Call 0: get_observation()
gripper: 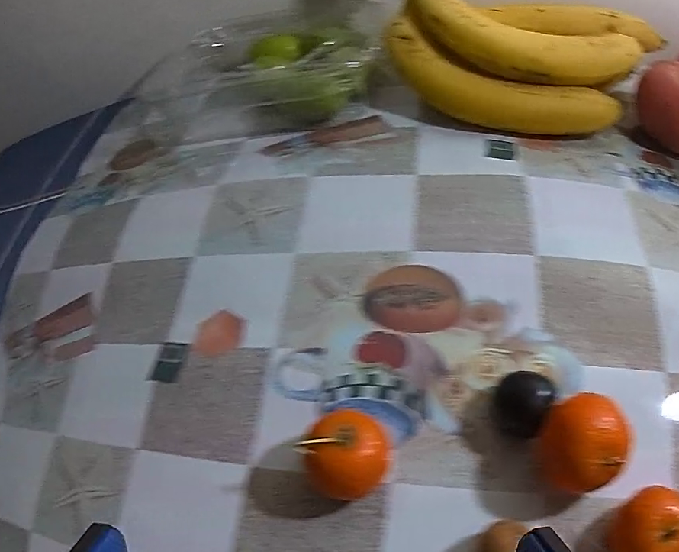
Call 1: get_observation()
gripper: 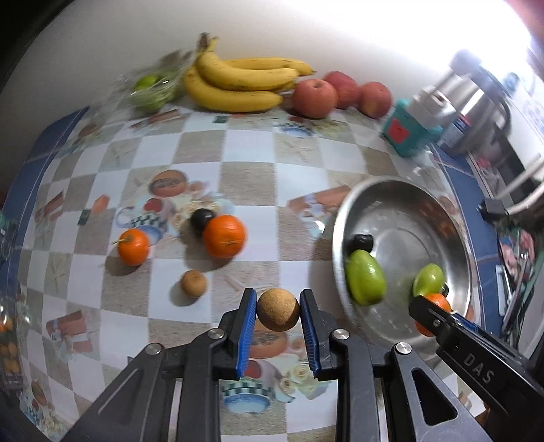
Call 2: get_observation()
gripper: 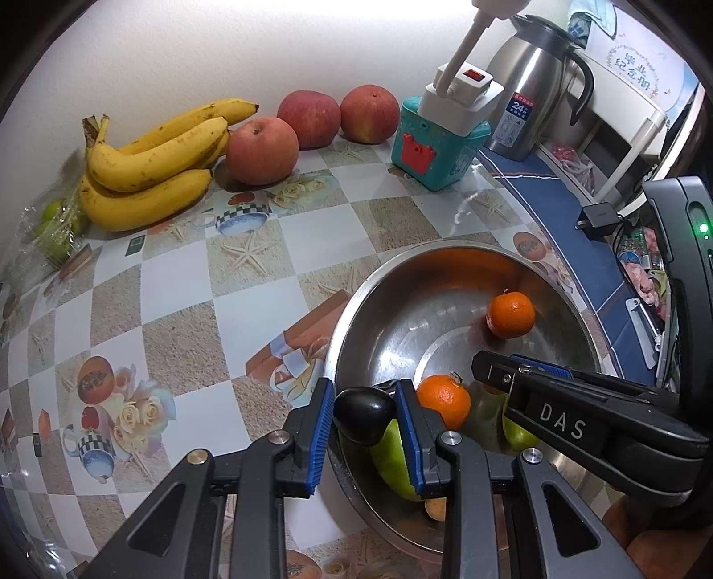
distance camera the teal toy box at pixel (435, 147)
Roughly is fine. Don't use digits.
twenty-two centimetres
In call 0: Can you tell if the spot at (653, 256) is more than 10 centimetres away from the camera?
yep
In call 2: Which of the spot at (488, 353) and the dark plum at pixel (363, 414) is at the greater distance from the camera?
the spot at (488, 353)
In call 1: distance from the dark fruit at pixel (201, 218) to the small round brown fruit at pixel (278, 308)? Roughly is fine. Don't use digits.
twelve centimetres
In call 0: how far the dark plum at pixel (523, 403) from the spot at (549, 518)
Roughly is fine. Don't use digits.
five centimetres
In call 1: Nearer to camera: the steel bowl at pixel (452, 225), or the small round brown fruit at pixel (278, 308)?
the small round brown fruit
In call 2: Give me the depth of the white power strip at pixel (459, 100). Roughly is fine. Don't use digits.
sixteen centimetres
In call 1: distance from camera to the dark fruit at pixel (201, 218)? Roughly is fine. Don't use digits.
nineteen centimetres
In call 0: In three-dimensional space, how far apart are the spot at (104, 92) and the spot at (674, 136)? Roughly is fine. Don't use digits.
fifty-six centimetres
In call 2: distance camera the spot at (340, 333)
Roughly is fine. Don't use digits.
fifteen centimetres
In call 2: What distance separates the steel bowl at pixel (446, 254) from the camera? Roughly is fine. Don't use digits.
twenty centimetres
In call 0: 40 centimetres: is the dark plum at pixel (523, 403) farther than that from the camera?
nope
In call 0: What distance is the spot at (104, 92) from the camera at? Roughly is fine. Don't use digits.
forty-eight centimetres
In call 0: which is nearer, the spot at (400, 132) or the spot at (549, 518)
the spot at (549, 518)
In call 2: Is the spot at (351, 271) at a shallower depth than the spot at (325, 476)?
nope
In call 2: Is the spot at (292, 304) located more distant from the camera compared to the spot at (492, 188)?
nope
